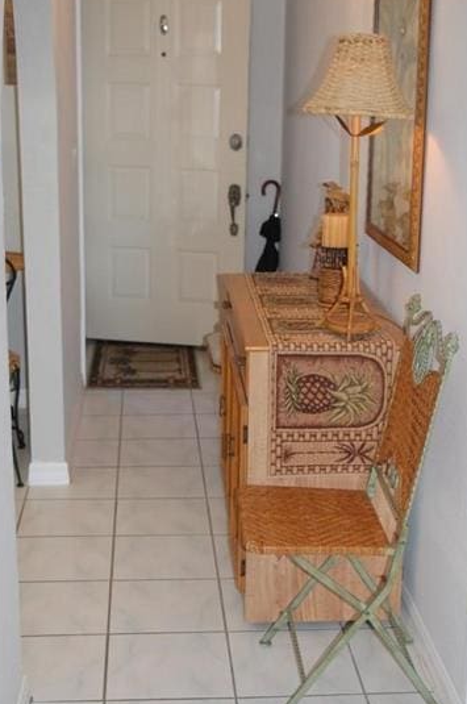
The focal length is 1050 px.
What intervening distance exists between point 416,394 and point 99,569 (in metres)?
1.38

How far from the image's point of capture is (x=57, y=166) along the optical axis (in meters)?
4.03

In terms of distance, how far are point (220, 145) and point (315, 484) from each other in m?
3.14

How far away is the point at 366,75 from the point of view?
2828mm

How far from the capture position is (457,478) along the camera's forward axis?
8.89 ft

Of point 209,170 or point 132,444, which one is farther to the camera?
point 209,170

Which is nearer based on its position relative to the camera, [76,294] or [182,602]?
[182,602]

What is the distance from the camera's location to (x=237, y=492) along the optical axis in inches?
133

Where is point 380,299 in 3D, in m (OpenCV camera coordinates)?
(0.50, -0.18, 3.59)

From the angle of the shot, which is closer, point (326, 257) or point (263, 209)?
point (326, 257)

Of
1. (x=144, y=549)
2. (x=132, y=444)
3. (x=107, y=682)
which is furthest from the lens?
(x=132, y=444)

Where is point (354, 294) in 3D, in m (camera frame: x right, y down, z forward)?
(0.36, -0.17, 3.15)

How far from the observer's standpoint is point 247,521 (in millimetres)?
2879

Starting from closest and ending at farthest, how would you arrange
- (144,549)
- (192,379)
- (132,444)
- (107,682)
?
(107,682), (144,549), (132,444), (192,379)

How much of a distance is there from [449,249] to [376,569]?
38.5 inches

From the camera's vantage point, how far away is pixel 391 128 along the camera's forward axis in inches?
130

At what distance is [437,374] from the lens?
259 cm

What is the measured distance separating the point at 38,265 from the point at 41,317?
0.68 feet

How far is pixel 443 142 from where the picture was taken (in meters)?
2.78

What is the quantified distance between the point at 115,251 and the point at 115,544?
2.64 metres

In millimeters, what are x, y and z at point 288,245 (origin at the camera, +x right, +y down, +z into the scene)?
(300, -579, 5732)

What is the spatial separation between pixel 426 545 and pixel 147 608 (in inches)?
35.7

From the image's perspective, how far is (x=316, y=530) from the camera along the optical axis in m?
2.82
